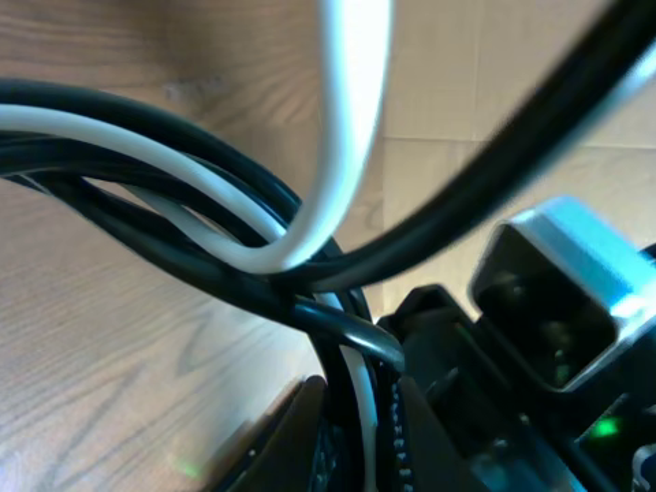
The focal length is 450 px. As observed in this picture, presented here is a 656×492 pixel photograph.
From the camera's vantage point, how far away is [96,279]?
35.0 centimetres

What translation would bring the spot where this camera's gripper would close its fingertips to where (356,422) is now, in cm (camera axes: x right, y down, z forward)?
(-0.1, 0.0, -1.1)

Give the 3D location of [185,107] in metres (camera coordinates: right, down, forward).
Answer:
(-0.126, -0.123, 0.404)

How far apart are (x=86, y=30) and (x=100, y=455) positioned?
32.6 centimetres

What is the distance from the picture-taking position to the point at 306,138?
0.600 meters

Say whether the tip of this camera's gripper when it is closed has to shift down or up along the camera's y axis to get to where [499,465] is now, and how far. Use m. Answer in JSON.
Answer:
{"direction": "down", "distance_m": 0.033}

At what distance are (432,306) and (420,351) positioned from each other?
0.092 ft

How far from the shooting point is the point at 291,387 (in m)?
0.665

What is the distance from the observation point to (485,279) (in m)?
0.138

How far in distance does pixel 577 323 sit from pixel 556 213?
3.0 centimetres

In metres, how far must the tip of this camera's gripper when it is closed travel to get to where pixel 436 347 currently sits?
0.065

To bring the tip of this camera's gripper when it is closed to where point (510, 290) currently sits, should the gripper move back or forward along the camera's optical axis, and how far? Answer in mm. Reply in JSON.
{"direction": "forward", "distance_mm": 35}

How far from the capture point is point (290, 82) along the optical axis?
54.8cm

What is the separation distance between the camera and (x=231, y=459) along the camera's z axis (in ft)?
1.794

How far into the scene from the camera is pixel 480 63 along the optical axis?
29.59 inches

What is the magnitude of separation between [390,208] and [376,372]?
0.857 m

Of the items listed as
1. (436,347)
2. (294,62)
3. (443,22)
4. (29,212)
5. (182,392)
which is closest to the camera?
(436,347)

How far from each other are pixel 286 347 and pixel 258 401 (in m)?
0.080

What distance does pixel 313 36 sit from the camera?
0.583 meters

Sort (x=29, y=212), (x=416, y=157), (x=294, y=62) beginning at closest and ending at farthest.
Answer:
(x=29, y=212) < (x=294, y=62) < (x=416, y=157)

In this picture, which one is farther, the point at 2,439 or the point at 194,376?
the point at 194,376

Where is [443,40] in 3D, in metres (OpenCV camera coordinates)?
(0.204, -0.363, 0.766)

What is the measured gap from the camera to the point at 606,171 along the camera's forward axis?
0.721 metres

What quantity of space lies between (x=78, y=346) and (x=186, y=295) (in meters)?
0.110

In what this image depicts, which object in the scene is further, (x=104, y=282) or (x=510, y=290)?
(x=104, y=282)

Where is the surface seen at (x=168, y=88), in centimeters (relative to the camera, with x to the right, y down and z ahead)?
(-13.3, -13.3, 38.4)

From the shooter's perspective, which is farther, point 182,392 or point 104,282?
point 182,392
